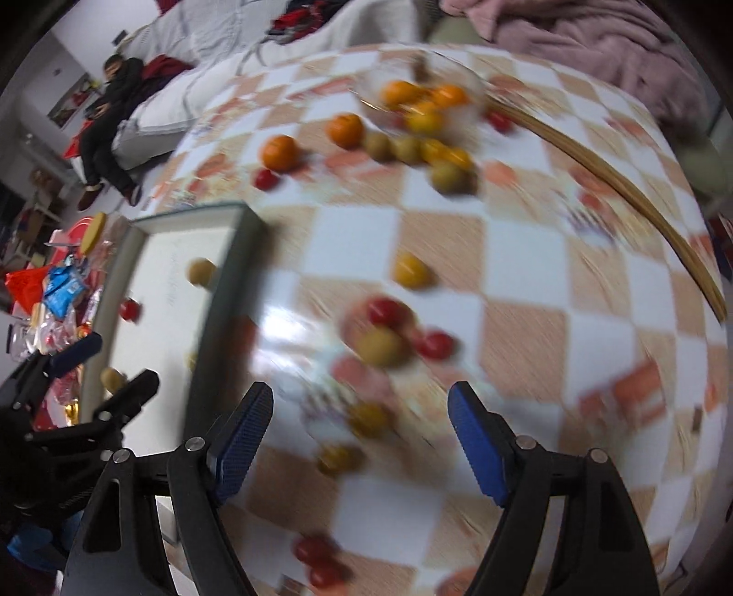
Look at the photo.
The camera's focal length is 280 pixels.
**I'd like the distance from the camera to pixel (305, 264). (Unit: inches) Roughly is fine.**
8 in.

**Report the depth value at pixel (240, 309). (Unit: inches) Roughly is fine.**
8 in.

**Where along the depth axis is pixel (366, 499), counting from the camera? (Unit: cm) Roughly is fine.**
15 cm.

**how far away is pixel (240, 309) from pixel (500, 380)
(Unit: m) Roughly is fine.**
0.20 m.

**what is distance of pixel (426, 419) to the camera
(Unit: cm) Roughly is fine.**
16 cm.

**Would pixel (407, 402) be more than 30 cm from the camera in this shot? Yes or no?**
No.

